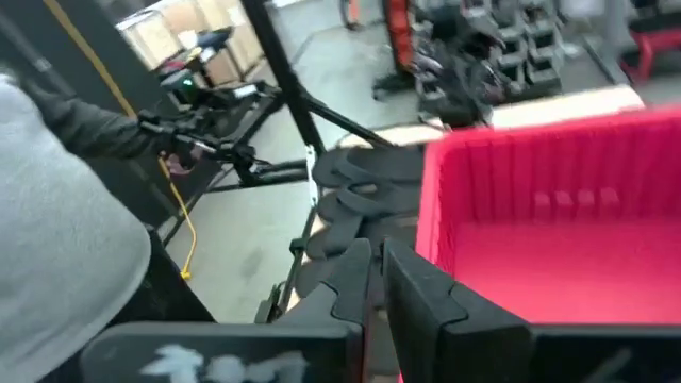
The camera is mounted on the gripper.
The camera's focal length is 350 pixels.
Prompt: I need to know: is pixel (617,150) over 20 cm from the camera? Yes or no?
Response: Yes

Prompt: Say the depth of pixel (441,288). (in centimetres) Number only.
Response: 7.0

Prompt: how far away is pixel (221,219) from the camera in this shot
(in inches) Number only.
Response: 101.0

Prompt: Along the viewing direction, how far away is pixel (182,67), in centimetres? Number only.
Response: 273.8

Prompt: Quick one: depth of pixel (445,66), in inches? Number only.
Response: 22.6

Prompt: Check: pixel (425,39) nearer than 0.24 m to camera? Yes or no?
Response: No

